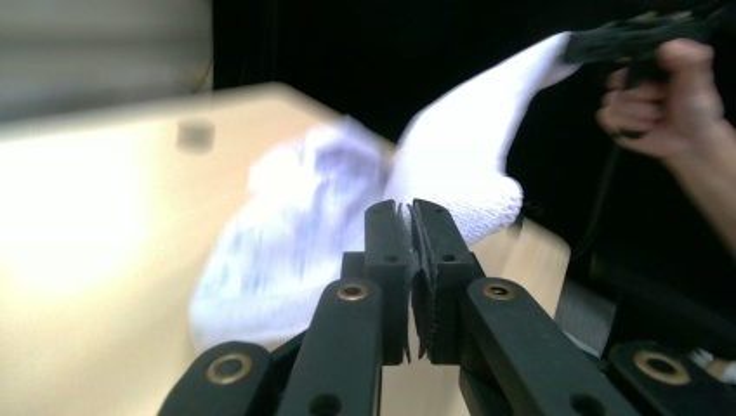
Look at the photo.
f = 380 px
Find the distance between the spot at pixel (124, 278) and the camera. I'd say 308 mm.
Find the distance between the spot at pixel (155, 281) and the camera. I'd say 314 mm.
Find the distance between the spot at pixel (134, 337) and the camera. I'd say 273 mm.
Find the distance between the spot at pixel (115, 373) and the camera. I'd say 251 mm.
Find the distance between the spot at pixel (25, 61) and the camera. I'd say 1242 mm.
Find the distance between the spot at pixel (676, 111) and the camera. I'd say 347 mm.
